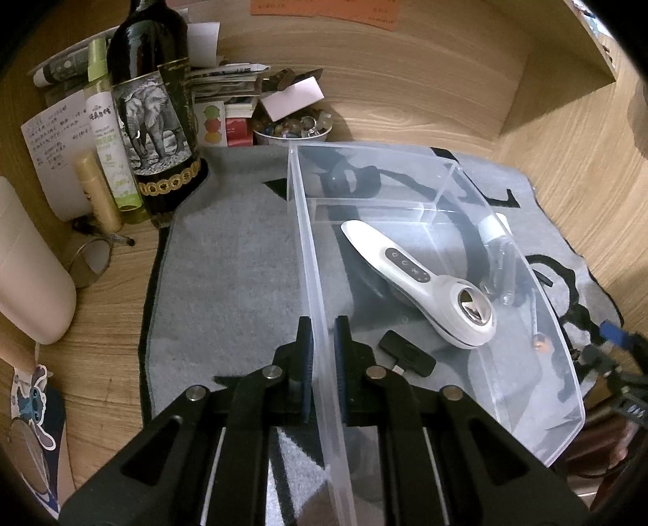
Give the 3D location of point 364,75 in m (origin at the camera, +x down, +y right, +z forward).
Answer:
(-0.289, 0.063, 0.304)

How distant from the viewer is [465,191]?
203mm

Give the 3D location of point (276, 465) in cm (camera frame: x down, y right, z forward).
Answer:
(12.0, -2.8, 10.8)

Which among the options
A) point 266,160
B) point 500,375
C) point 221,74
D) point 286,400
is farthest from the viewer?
point 266,160

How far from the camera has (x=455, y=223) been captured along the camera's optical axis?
0.726 feet

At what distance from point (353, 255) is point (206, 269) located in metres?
0.126

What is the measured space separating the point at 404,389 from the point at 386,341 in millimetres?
99

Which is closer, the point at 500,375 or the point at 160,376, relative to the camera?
the point at 160,376

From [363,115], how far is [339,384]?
408 millimetres

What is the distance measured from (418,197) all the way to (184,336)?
24.6cm

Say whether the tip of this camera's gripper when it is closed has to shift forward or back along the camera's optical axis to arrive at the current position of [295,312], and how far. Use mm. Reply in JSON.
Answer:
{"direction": "forward", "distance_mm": 48}

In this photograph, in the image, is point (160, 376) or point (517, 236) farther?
point (517, 236)

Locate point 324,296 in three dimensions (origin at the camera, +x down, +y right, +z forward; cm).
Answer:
(2.7, 0.0, 18.8)

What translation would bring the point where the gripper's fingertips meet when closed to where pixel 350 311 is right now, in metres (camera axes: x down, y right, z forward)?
(0.003, 0.020, 0.053)

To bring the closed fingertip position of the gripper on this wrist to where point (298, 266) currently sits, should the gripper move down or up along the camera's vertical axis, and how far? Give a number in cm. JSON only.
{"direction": "up", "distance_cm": 3.1}

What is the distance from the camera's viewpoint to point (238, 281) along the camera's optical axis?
0.187 metres

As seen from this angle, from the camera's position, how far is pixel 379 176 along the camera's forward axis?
214 mm

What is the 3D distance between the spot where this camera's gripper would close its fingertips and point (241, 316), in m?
0.071

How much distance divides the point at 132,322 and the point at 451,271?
0.962 feet

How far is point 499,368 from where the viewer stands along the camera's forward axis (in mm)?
160

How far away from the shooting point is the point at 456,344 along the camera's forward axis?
0.162 meters

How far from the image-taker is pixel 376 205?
0.242 m

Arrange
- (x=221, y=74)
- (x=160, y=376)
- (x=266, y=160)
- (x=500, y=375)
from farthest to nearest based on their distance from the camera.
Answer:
(x=266, y=160), (x=221, y=74), (x=500, y=375), (x=160, y=376)

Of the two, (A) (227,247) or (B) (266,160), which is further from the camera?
(B) (266,160)

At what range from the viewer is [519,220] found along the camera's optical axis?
0.311 meters

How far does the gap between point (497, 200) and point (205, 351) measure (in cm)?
44.6

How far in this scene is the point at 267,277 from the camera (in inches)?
7.60
